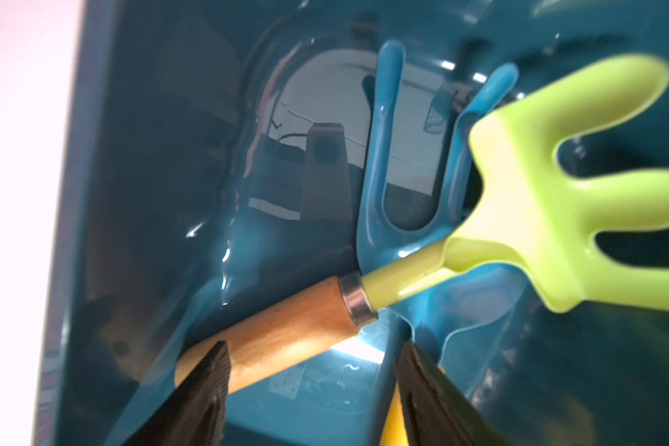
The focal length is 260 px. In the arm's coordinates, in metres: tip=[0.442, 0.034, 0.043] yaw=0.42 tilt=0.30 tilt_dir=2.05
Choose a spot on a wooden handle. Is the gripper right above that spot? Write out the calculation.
Wooden handle: pixel (295, 331)
Where the gripper would land: (313, 334)
Offset right in the picture: about -0.008 m
Offset up in the picture: about 0.000 m
Picture right, in the arm's axes = (cos(yaw), sin(yaw)) = (cos(0.42), sin(0.42)) = (0.913, 0.408)
Picture up, in the arm's axes = (-sin(yaw), cos(yaw)) = (-0.408, 0.913)
Move = offset right * picture right + offset up * picture up = -0.008 * (0.913, 0.408) + 0.000 * (-0.408, 0.913) = (-0.007, -0.003) m
New position = tip + move = (0.442, 0.034) + (-0.007, -0.003) = (0.435, 0.031) m
Length of the move = sqrt((-0.007)^2 + (-0.003)^2) = 0.008 m
Lined up (within 0.02 m)? 0.008 < 0.02, so yes
